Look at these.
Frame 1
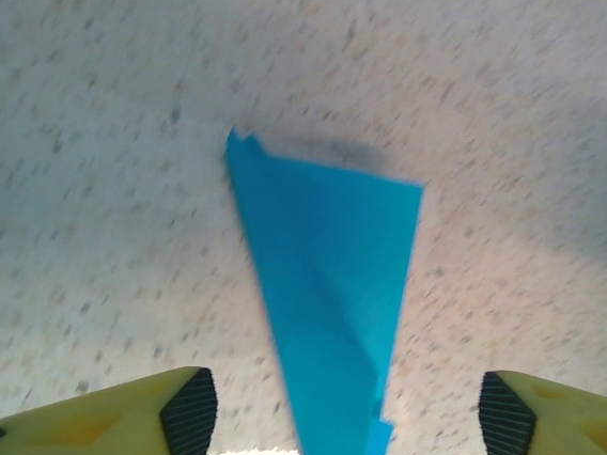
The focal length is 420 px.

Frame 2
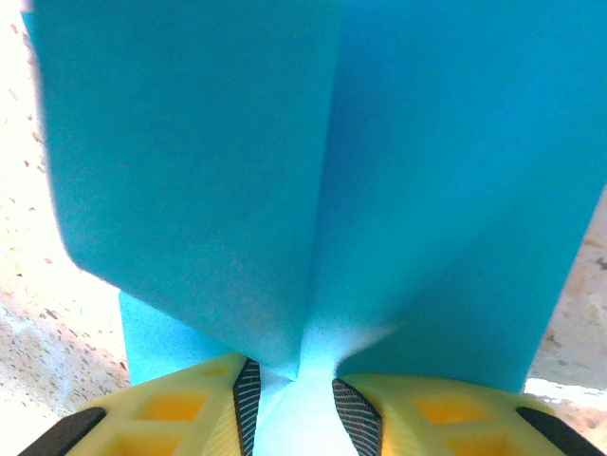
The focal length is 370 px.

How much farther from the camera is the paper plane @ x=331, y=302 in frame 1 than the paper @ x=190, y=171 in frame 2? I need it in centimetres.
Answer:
9.5cm.
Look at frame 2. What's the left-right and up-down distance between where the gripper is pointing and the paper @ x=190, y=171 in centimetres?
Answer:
Left: 2.4cm, up: 5.0cm.
